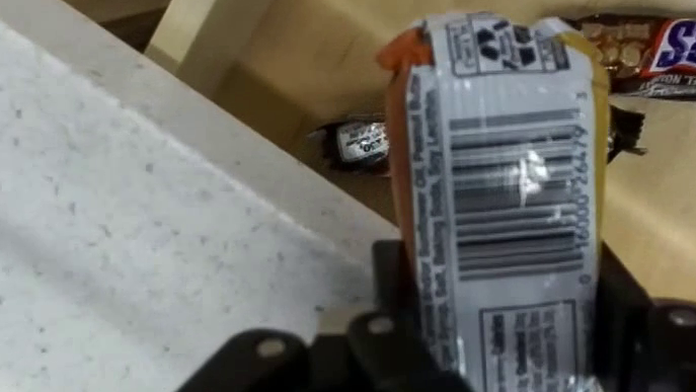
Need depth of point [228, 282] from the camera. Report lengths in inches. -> 7.9in
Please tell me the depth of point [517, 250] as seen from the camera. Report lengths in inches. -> 5.6in
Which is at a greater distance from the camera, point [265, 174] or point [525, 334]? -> point [265, 174]
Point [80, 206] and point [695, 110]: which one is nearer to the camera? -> point [80, 206]
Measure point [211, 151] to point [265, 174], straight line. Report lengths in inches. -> 0.7in
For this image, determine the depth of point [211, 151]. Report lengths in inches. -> 7.7in
